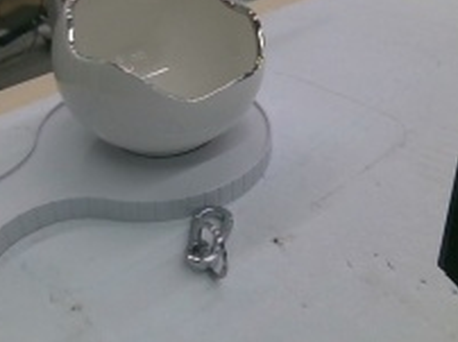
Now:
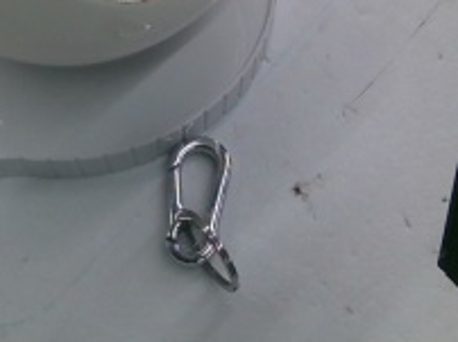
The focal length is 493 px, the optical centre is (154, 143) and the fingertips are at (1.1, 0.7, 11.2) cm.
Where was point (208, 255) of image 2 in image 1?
[211, 261]
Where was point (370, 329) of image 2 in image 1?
[318, 317]
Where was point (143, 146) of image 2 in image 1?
[178, 200]
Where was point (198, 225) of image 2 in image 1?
[207, 246]
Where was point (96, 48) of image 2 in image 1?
[162, 131]
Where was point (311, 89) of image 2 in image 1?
[291, 193]
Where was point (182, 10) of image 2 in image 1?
[210, 117]
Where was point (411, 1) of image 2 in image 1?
[360, 156]
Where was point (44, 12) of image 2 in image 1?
[140, 101]
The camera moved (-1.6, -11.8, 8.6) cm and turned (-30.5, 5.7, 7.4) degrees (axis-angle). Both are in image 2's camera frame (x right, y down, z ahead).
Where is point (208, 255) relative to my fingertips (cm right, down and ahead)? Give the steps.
In image 1: (211, 261)
Lens distortion: small
Corrected for the turn = (211, 261) rotated by (30.5, -5.7, -7.4) degrees = (159, -13)
Disparity in y = -13 - 255 = -268 px
Pixels from centre = -13 - 143 = -156 px
Depth = (focal length * move down - pixels from centre * move ahead) / disparity = (493 * (-11.8) - (-156) * 8.6) / (-268) = (-5817.4 - (-1341.6)) / (-268) = -4475.8 / (-268) = 16.7 cm
Right of the camera = (x - centre x) * depth / focal length = (208 - 154) * 16.7 / 493 = 1.8 cm
Down from the camera = (y - centre y) * depth / focal length = (255 - 143) * 16.7 / 493 = 3.8 cm
From the fingertips = (right, down, depth) - fingertips = (1.8, 3.8, 16.7) - (1.1, 0.7, 11.2) = (0.7, 3.1, 5.5) cm
Between the fingers? no
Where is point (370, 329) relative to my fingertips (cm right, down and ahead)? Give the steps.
In image 1: (318, 317)
Lens distortion: small
Corrected for the turn = (318, 317) rotated by (30.5, -5.7, -7.4) degrees = (263, 28)
Disparity in y = 28 - 329 = -301 px
Pixels from centre = 28 - 143 = -115 px
Depth = (focal length * move down - pixels from centre * move ahead) / disparity = (493 * (-11.8) - (-115) * 8.6) / (-301) = (-5817.4 - (-989)) / (-301) = -4828.4 / (-301) = 16.0 cm
Right of the camera = (x - centre x) * depth / focal length = (370 - 154) * 16.0 / 493 = 7.0 cm
Down from the camera = (y - centre y) * depth / focal length = (329 - 143) * 16.0 / 493 = 6.0 cm
From the fingertips = (right, down, depth) - fingertips = (7.0, 6.0, 16.0) - (1.1, 0.7, 11.2) = (5.9, 5.3, 4.8) cm
Between the fingers? no
